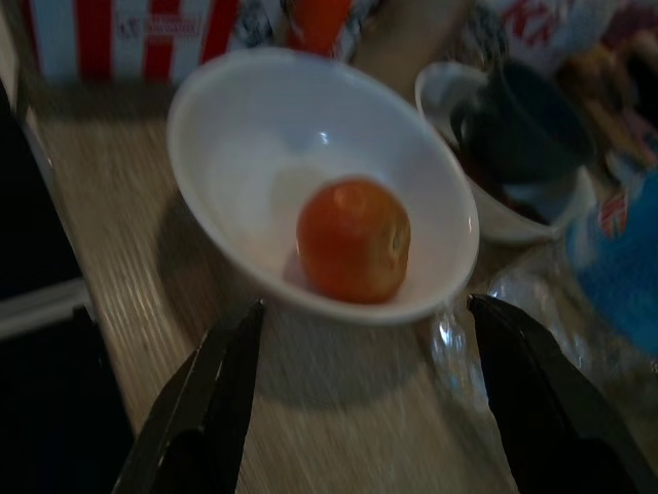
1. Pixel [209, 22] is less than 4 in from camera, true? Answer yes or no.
no
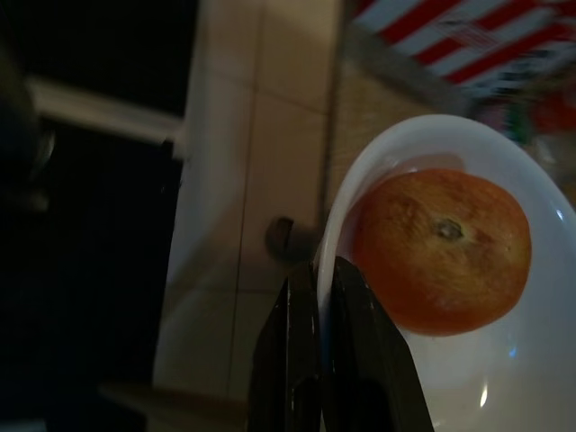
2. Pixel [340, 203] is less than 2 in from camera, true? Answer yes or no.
no
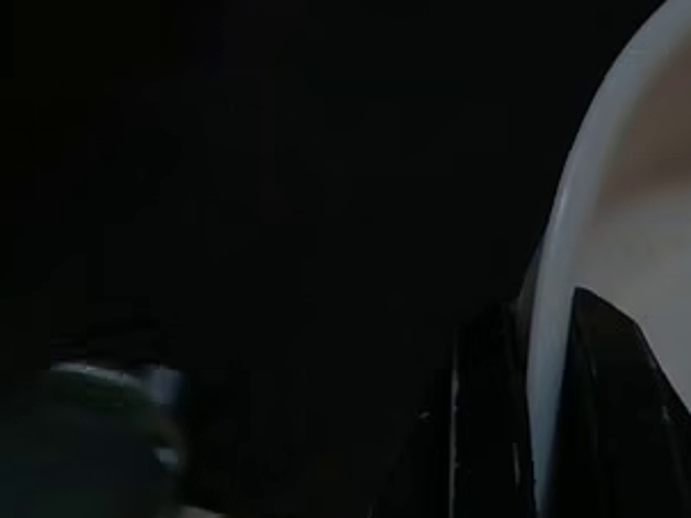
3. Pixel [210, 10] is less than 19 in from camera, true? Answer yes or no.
no
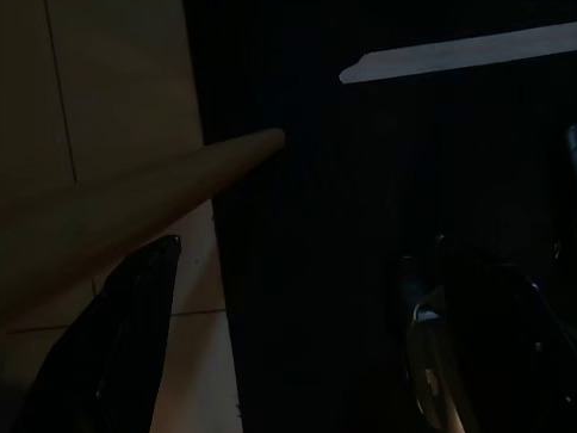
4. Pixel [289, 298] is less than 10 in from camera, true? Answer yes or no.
no
